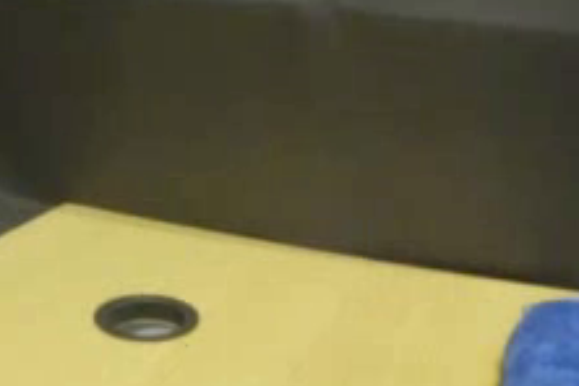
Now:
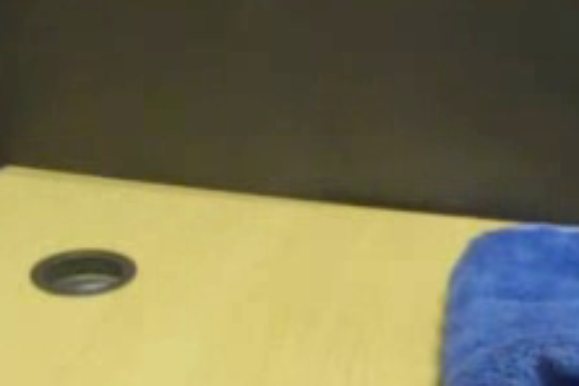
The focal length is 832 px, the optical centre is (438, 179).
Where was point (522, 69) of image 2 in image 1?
out of view
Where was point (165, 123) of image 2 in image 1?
[230, 173]
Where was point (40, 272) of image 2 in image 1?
[102, 314]
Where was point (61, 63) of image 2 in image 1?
[130, 107]
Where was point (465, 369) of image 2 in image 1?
out of view
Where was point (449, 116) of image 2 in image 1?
[511, 181]
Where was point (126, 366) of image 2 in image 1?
out of view
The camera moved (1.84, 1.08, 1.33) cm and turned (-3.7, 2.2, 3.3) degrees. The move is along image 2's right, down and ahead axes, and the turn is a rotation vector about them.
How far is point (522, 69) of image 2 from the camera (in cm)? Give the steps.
In image 1: out of view, so can't triangulate
Depth ≈ 51.7 cm
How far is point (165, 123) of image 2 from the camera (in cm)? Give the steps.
In image 1: (230, 173)
Lens distortion: too large to triangulate
Depth ≈ 54.4 cm
